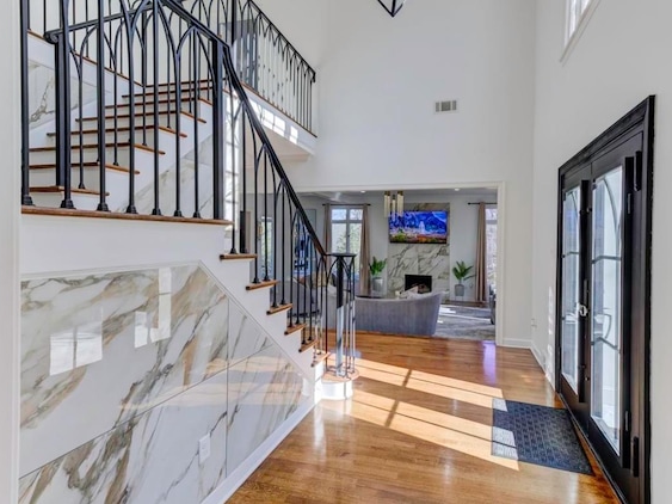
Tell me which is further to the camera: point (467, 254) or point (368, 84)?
point (467, 254)

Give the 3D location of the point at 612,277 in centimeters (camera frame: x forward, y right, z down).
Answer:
(242, 169, 16)

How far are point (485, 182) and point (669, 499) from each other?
13.9ft

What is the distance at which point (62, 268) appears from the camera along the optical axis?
1318mm

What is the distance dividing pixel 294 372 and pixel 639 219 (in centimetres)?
230

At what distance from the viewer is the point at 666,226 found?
175cm

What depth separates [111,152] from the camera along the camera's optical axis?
2657 mm

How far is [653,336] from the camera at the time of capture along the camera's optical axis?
1838 mm

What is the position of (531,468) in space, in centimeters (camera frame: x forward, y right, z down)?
(247, 121, 134)

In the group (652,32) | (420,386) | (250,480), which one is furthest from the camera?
(420,386)

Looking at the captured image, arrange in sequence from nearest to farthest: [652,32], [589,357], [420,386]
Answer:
[652,32] → [589,357] → [420,386]

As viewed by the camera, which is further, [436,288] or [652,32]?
[436,288]

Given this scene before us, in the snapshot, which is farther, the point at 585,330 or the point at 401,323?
the point at 401,323

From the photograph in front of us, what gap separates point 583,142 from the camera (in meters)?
2.98

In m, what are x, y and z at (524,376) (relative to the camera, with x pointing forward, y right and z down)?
(4.11, 1.94, 1.28)

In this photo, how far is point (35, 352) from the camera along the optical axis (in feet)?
4.11

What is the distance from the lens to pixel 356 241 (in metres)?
10.5

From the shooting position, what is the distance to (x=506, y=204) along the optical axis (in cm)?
529

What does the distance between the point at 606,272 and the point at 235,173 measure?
243cm

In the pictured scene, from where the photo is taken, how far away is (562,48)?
12.1 feet

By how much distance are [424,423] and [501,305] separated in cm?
280

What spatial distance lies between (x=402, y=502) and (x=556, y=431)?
1489 mm

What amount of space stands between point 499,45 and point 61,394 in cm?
591
